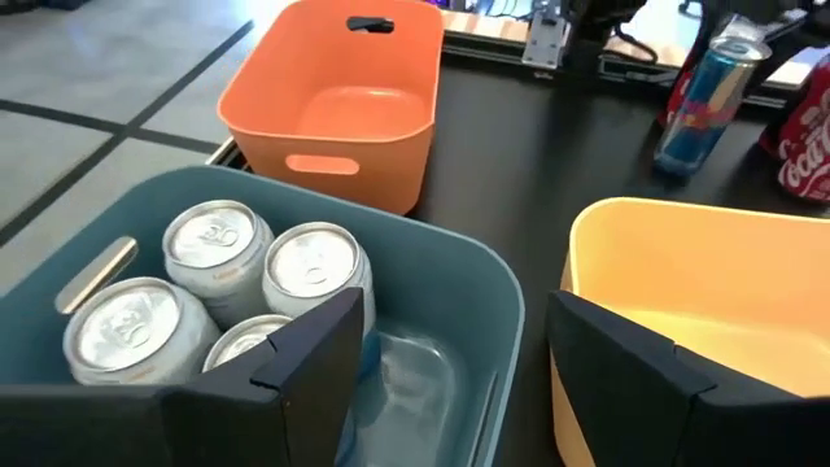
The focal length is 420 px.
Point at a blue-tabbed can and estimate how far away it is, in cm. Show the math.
Position in the image: (730, 60)
Edges: (687, 92), (732, 118)
Apparent size = √((732 − 687)² + (118 − 92)²) = 52 px
Real size ≈ 5.1 cm
Depth = focal length × real size ÷ apparent size = 420 × 5.1 ÷ 52 = 41.2 cm
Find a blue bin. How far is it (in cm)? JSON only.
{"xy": [431, 402], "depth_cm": 31.5}
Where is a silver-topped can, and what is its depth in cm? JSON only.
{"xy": [318, 265], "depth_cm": 24.5}
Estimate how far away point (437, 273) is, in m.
0.289
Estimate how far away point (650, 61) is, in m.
0.592
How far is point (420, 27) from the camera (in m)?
0.510
